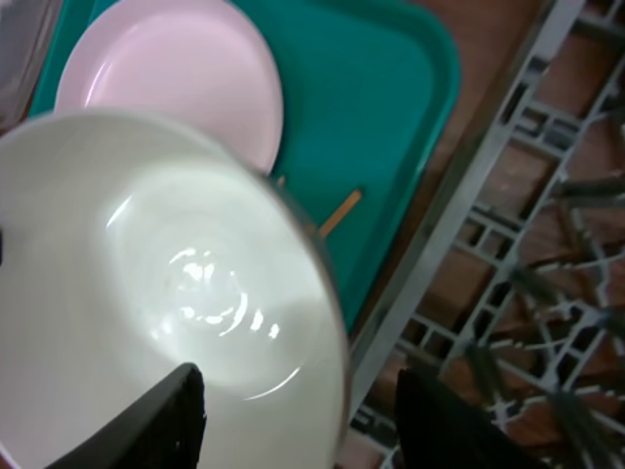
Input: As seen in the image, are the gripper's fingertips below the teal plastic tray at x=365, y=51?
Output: Yes.
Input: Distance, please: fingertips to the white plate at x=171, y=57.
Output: It's 287 mm.
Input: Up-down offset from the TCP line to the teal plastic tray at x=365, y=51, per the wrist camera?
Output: Around 65 mm up, I think.
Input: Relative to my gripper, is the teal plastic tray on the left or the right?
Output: Hmm, right.
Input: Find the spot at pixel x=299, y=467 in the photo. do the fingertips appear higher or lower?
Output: In the photo, the fingertips appear higher than the spot at pixel x=299, y=467.
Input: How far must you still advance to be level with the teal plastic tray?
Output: 232 mm in the pointing direction.
